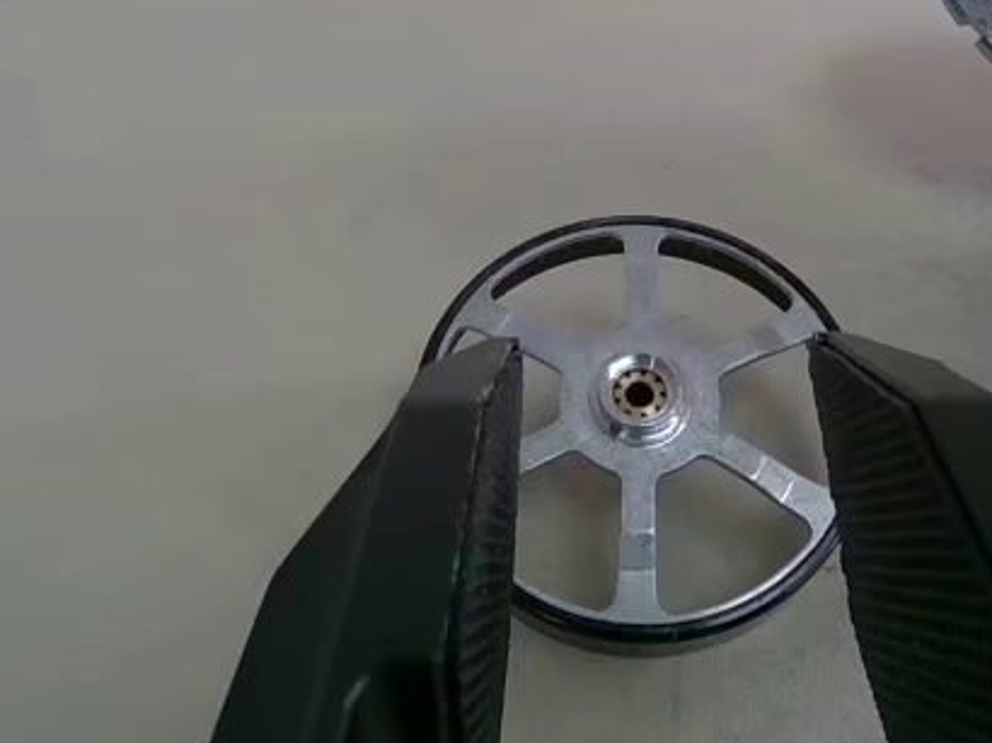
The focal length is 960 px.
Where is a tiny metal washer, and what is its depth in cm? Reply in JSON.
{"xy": [637, 386], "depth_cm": 17.6}
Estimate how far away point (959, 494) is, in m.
0.069
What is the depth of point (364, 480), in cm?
7.5
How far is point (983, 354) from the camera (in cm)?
22.3
